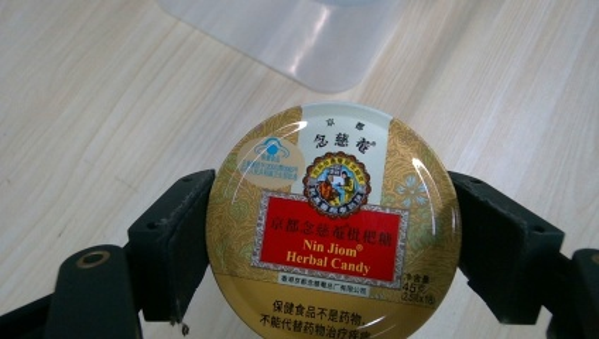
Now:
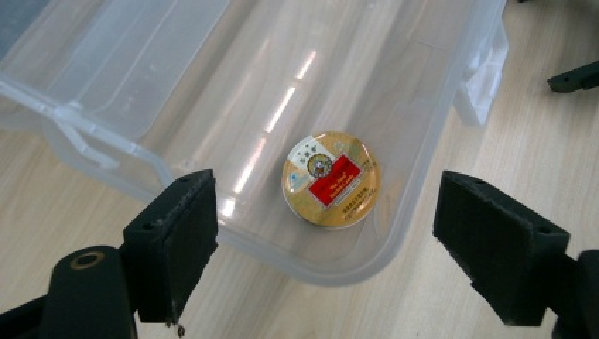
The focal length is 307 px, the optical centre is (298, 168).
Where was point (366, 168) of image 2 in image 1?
moved
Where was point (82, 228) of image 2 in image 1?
[72, 36]
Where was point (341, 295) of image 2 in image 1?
hidden
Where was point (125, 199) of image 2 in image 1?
[120, 14]
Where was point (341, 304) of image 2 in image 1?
hidden
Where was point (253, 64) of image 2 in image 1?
out of view
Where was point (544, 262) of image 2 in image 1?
on the gripper
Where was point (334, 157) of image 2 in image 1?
moved
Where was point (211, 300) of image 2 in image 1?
[200, 115]
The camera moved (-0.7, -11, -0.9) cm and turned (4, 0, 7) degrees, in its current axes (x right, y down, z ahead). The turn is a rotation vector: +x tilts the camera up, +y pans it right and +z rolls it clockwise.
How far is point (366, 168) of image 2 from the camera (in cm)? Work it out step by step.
Match in image 1: it moved, so can't triangulate
Depth ≈ 21.8 cm
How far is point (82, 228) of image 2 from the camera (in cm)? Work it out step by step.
Match in image 1: (72, 36)
Lens distortion: small
With the camera's turn undone = (72, 36) rotated by (-4, 0, -7) degrees = (65, 88)
Parallax in y = 88 − 228 = -140 px
Pixels from centre = 88 − 168 = -80 px
Depth = (focal length × move down − pixels from centre × move ahead) ÷ parallax = (307 × (-11) − (-80) × (-0.9)) ÷ (-140) = (-3377 − 72) ÷ (-140) = -3449 ÷ (-140) = 24.6 cm
